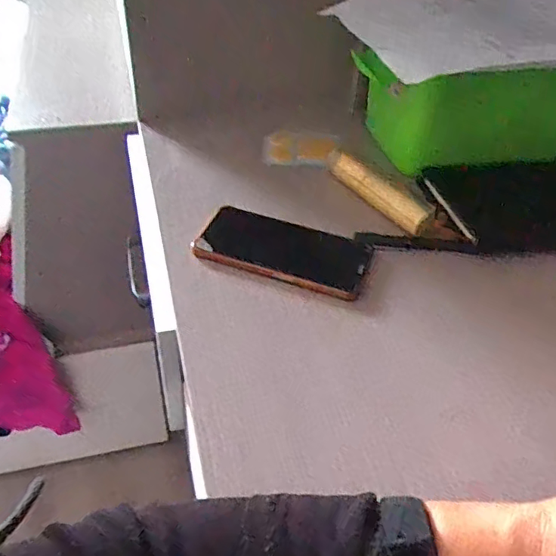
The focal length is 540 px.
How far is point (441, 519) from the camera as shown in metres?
0.27

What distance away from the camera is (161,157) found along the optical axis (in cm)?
62.7

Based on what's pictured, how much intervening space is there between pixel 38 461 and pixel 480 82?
108.2cm

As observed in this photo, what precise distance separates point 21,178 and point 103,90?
31.7 cm

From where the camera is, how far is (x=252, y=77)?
634mm

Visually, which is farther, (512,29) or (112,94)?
(112,94)

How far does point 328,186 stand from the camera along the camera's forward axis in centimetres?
67.7

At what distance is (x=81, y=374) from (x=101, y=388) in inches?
2.48

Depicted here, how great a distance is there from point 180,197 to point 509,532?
444mm

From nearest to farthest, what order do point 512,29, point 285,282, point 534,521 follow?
point 534,521 < point 285,282 < point 512,29

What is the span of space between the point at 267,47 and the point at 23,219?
0.46 meters

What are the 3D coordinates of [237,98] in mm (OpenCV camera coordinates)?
(-48, -212, 638)

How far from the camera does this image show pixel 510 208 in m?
0.60

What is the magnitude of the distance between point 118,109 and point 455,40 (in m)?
0.71

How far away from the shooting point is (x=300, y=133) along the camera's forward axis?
2.190ft

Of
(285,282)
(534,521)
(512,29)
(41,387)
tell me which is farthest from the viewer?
(41,387)

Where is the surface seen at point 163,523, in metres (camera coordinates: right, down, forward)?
(-0.060, 0.129, 0.284)

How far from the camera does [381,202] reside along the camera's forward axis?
0.58m

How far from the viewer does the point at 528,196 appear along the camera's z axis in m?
0.60

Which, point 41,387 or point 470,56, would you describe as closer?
point 470,56

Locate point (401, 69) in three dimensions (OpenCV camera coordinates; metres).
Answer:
(0.114, -0.192, 0.498)

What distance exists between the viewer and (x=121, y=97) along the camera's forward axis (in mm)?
1054

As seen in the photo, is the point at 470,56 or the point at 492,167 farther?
the point at 492,167
